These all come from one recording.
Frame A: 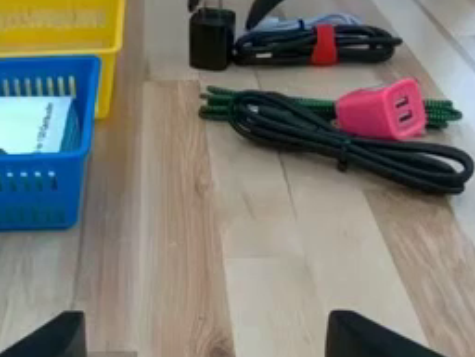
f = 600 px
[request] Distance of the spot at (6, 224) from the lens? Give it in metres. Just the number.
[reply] 0.32
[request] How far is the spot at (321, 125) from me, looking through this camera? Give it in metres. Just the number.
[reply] 0.39
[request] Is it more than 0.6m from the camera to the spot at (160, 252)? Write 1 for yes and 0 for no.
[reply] 0
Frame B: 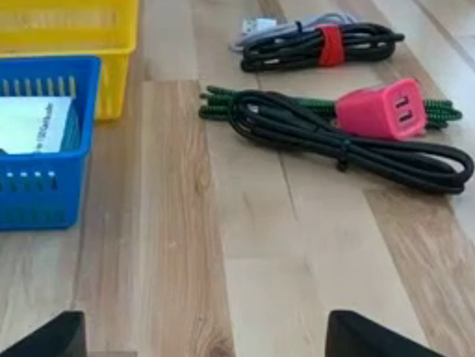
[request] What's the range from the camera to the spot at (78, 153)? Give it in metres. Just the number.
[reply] 0.29
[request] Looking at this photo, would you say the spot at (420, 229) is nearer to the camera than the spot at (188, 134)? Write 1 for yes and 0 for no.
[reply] 1
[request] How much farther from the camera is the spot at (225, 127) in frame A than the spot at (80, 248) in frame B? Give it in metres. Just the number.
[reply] 0.11
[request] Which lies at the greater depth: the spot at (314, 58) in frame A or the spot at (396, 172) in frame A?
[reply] spot at (314, 58) in frame A
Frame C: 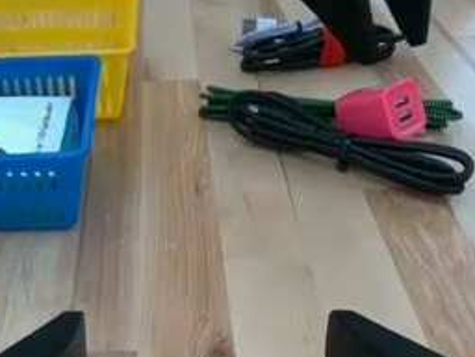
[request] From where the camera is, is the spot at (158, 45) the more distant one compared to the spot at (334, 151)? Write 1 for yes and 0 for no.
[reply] 1
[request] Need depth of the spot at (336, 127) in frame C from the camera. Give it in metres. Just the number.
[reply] 0.40
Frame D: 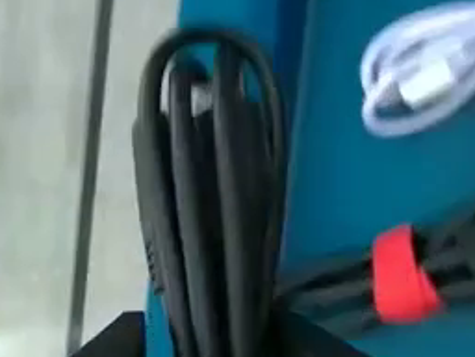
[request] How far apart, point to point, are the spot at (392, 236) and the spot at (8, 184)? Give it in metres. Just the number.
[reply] 2.32
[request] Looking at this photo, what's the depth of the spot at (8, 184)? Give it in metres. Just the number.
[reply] 2.31
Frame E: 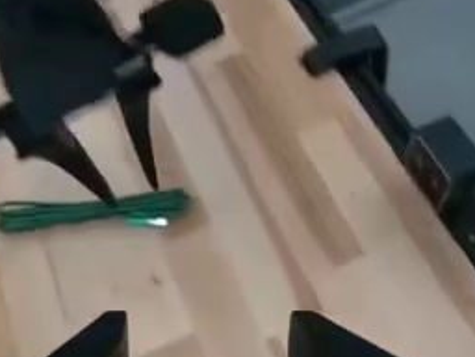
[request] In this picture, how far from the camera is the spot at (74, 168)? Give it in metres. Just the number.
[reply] 0.38
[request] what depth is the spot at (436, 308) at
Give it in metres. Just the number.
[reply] 0.41
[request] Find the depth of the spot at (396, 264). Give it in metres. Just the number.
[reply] 0.43
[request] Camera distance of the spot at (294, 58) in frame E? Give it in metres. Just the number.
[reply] 0.53
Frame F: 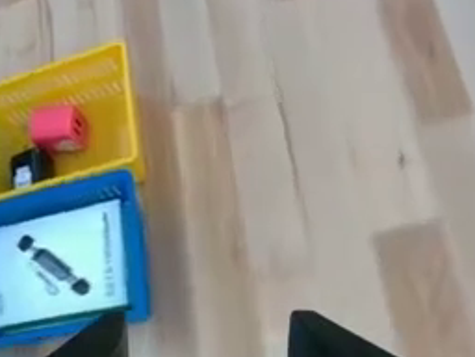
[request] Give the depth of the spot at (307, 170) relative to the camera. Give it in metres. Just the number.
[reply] 0.48
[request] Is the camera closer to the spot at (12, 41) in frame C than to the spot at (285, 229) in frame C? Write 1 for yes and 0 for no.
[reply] 0
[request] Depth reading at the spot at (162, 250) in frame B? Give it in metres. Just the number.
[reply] 0.32
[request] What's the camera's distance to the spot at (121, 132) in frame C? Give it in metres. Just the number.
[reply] 0.42
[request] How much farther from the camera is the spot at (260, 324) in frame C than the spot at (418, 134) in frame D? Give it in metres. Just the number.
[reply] 0.06
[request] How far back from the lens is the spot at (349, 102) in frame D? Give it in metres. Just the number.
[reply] 0.25
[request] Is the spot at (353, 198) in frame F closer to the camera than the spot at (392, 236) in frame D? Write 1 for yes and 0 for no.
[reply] 0
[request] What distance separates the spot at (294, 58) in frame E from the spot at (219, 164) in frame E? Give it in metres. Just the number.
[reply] 0.12
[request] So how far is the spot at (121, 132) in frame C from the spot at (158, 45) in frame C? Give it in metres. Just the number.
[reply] 0.14
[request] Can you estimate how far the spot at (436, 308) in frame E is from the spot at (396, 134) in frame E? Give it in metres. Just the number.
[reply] 0.14
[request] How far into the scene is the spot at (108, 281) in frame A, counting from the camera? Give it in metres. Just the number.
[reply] 0.30
